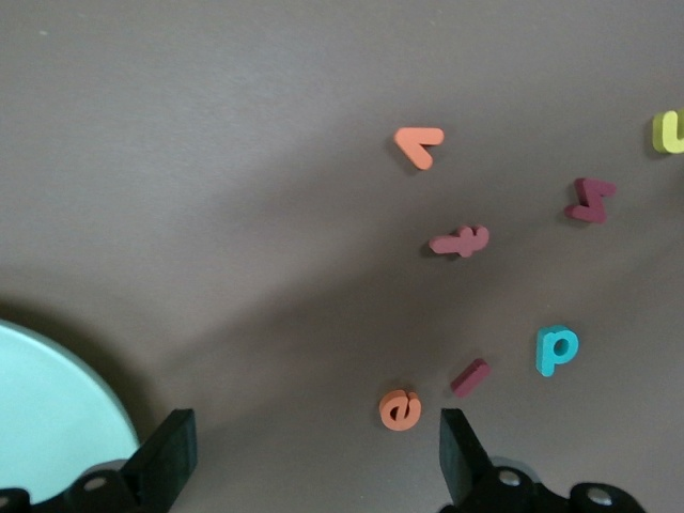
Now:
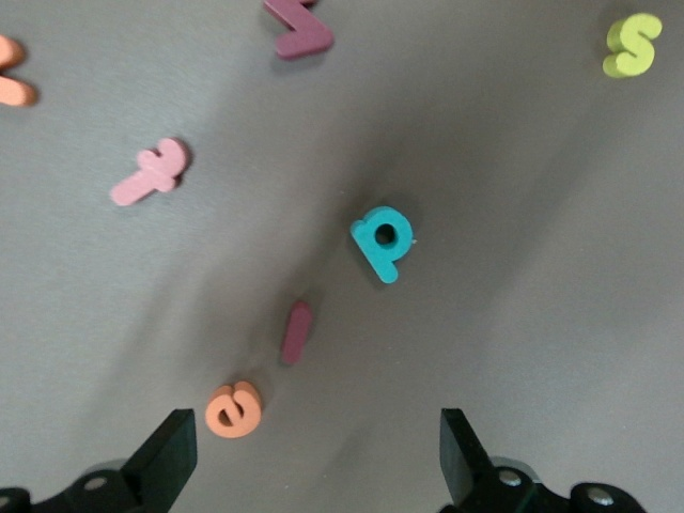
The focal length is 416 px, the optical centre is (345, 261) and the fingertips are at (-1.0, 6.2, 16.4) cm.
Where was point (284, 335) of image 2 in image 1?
[463, 376]
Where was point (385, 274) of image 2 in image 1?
[546, 369]
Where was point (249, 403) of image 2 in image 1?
[415, 409]
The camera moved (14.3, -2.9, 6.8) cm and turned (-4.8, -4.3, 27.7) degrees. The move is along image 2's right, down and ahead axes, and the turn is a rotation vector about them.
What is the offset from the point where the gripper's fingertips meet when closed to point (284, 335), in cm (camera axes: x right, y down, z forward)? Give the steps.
Same point in image 1: (463, 376)
Lens distortion: small
With the camera's turn undone = (463, 376) rotated by (4.8, 4.3, -27.7) degrees = (527, 267)
Disparity in x = 527 - 284 = 243 px
Pixels from centre = 527 - 345 = 182 px
Depth = (focal length · move right - pixels from centre · move ahead) / disparity = (416 · 14.3 - 182 · 6.8) / 243 = (5948.8 - 1237.6) / 243 = 4711.2 / 243 = 19.4 cm
Right of the camera = (x - centre x) · depth / focal length = (284 - 345) · 19.4 / 416 = -2.8 cm
Down from the camera = (y - centre y) · depth / focal length = (335 - 261) · 19.4 / 416 = 3.5 cm
Offset = (right, down, depth) - fingertips = (-2.8, 3.5, 19.4) - (-1.0, 6.2, 16.4) = (-1.8, -2.7, 3.0) cm
Would the fingertips close on that exact spot? no
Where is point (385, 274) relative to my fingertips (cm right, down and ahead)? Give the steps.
Same point in image 1: (546, 369)
Lens distortion: small
With the camera's turn undone = (546, 369) rotated by (4.8, 4.3, -27.7) degrees = (603, 221)
Disparity in x = 603 - 385 = 218 px
Pixels from centre = 603 - 345 = 258 px
Depth = (focal length · move right - pixels from centre · move ahead) / disparity = (416 · 14.3 - 258 · 6.8) / 218 = (5948.8 - 1754.4) / 218 = 4194.4 / 218 = 19.2 cm
Right of the camera = (x - centre x) · depth / focal length = (385 - 345) · 19.2 / 416 = 1.8 cm
Down from the camera = (y - centre y) · depth / focal length = (274 - 261) · 19.2 / 416 = 0.6 cm
Offset = (right, down, depth) - fingertips = (1.8, 0.6, 19.2) - (-1.0, 6.2, 16.4) = (2.8, -5.6, 2.8) cm
Would the fingertips close on that exact spot? no
